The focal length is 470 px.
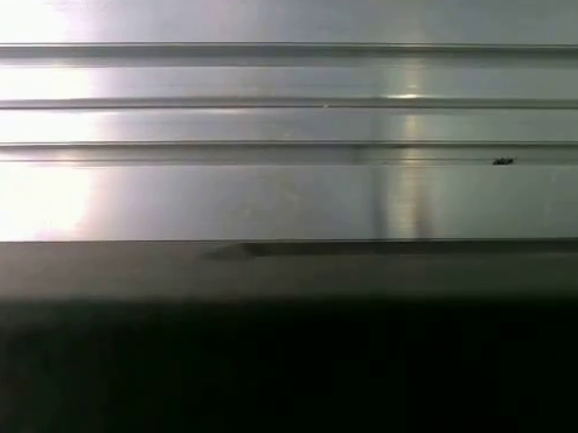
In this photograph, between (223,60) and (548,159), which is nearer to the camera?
(223,60)

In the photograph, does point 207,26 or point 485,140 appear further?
point 485,140

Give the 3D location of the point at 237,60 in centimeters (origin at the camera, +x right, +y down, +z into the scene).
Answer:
(-2.1, -6.3, 18.6)

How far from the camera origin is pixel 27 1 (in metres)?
0.18

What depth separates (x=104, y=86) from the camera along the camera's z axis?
18.2 cm

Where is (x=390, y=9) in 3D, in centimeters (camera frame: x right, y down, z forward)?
(4.0, -8.3, 19.1)

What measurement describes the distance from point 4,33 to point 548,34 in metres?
0.22

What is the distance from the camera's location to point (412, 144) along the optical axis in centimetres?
20.4

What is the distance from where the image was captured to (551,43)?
0.20 meters

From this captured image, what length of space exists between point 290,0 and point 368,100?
51 mm

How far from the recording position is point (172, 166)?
19.5cm

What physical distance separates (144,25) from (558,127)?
0.586 ft

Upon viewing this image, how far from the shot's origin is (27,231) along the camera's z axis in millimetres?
188

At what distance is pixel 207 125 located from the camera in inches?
7.53

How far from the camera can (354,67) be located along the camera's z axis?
191mm

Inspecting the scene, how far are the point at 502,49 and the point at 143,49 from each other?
0.478ft

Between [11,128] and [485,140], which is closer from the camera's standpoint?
[11,128]

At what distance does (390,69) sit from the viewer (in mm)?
192

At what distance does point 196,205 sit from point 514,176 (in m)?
0.14

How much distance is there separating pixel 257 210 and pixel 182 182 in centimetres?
3.4

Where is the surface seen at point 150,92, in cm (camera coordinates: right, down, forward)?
(-5.6, -5.0, 18.4)
